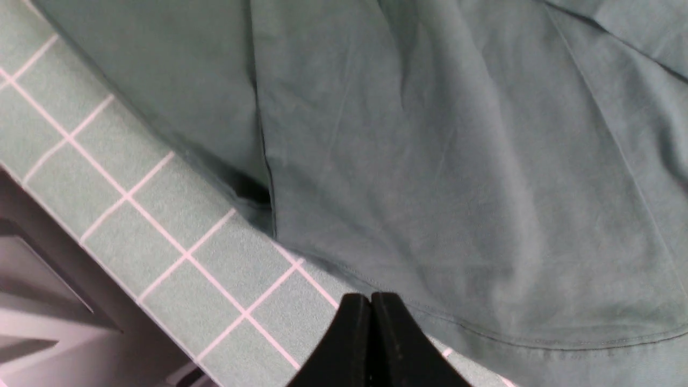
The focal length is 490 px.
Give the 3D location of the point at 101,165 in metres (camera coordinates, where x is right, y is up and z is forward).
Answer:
(-0.143, 0.021, 0.278)

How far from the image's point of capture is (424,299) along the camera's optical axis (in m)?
0.276

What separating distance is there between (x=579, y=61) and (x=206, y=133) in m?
0.214

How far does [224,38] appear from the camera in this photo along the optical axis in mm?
278

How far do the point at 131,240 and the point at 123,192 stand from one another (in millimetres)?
28

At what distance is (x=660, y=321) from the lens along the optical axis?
27.7 centimetres

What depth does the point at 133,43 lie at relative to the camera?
0.277m

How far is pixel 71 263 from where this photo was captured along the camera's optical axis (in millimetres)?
469

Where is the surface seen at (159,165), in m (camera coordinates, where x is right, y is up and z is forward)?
(-0.111, 0.021, 0.278)

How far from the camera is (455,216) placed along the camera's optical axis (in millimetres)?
276

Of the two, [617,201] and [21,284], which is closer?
[617,201]

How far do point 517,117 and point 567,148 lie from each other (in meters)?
0.033

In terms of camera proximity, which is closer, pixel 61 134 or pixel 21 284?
pixel 61 134

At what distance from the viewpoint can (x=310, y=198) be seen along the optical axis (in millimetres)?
269

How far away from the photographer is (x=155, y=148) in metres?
0.278

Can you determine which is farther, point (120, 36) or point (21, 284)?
point (21, 284)

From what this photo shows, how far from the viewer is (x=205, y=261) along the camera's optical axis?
0.277 meters

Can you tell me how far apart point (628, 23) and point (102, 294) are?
0.480 metres

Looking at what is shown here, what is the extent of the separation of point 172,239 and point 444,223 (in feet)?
0.507

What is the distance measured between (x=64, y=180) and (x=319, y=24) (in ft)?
0.556

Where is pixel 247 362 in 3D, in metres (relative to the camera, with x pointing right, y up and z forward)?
(-0.061, -0.091, 0.278)
